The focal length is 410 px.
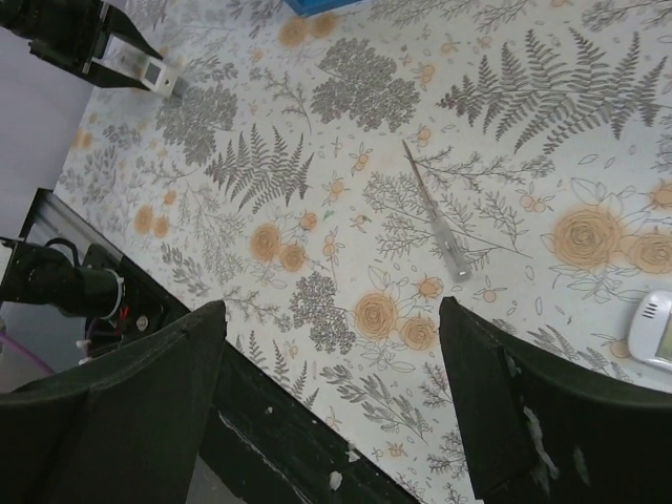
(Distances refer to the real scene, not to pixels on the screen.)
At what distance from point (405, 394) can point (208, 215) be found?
30.0 cm

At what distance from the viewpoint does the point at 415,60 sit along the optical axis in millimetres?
374

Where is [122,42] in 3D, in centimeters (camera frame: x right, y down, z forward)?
(-25.9, -25.9, 49.3)

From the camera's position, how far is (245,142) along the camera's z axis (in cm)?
47.0

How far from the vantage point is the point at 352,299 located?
37.3 centimetres

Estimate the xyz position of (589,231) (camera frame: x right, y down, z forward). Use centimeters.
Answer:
(17.7, -1.8, 28.7)

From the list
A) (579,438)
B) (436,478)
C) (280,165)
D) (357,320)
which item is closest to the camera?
(579,438)

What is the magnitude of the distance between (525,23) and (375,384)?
0.320 m

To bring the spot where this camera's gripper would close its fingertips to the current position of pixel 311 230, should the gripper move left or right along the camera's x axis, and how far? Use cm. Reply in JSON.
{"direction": "left", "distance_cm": 2.3}

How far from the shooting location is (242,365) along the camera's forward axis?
430 millimetres

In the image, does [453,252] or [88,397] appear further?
[453,252]

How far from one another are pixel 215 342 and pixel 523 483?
0.317 feet

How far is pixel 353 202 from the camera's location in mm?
387

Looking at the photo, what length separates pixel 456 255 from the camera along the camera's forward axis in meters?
0.327

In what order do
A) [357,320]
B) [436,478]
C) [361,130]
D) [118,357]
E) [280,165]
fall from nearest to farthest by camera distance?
[118,357]
[436,478]
[357,320]
[361,130]
[280,165]

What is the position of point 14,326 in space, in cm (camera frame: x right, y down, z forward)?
(-54.8, 11.8, 69.3)

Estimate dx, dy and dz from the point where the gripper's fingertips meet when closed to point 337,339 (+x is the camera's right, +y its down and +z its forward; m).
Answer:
(0.002, 0.056, 0.226)

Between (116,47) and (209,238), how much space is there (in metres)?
0.258

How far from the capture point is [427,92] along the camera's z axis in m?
0.363

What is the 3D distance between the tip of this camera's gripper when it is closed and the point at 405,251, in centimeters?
21.5

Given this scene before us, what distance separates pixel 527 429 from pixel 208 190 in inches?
18.28

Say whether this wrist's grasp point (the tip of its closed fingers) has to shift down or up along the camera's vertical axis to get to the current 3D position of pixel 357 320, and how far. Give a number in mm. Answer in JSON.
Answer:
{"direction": "down", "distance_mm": 38}

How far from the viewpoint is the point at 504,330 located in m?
0.306

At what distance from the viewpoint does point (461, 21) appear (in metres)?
0.356

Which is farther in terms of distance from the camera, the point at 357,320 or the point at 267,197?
the point at 267,197

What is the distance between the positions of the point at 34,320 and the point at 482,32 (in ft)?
2.458
